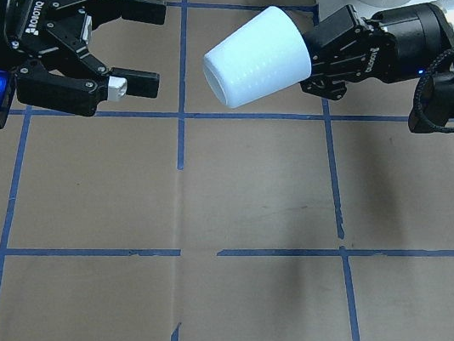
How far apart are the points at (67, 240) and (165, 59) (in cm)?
36.1
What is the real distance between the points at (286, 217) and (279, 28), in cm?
39.8
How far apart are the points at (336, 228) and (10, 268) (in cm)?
47.1
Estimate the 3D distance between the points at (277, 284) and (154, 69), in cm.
42.5
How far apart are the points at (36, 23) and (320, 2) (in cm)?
72.5
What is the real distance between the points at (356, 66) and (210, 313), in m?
0.393
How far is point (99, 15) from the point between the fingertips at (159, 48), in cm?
6.3
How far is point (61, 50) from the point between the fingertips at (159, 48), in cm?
8.1
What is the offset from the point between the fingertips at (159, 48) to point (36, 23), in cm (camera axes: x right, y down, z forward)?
-9.5, -1.4, -2.8
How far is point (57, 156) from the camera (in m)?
0.919
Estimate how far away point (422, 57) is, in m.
0.586
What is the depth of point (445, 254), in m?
0.869
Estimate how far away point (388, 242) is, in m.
0.875
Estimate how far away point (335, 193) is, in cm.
91.0
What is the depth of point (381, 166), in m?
0.943
